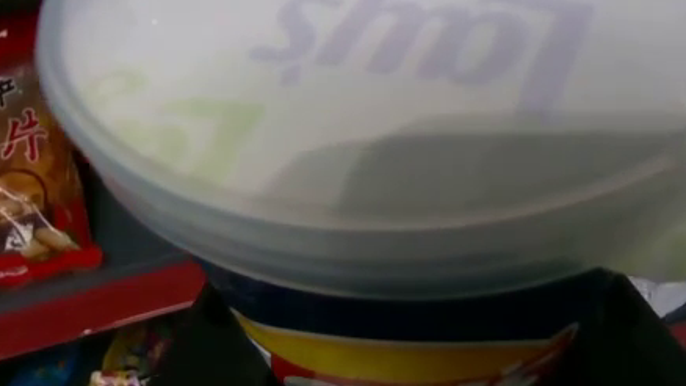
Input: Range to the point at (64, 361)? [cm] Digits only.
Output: 88.3
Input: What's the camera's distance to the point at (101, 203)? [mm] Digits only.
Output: 499
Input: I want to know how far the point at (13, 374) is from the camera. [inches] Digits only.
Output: 34.9
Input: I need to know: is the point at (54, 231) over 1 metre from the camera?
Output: no
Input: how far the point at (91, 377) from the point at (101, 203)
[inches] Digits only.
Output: 18.7
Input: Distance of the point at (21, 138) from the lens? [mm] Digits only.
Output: 461
